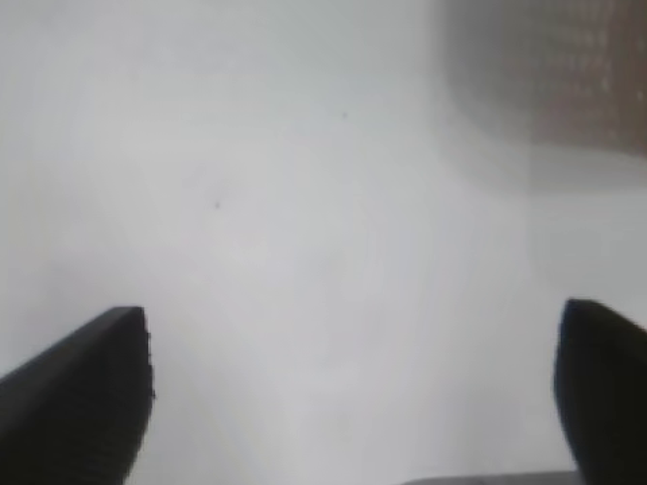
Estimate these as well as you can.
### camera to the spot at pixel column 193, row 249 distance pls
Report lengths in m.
0.303 m

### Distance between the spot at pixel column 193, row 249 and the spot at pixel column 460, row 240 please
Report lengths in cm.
11.7 cm

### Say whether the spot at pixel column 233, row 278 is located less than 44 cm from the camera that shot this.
Yes

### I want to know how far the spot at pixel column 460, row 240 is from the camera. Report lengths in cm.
30.7 cm

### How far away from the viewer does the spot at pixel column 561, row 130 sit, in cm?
28.8 cm

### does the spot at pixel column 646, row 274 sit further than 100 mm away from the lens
Yes

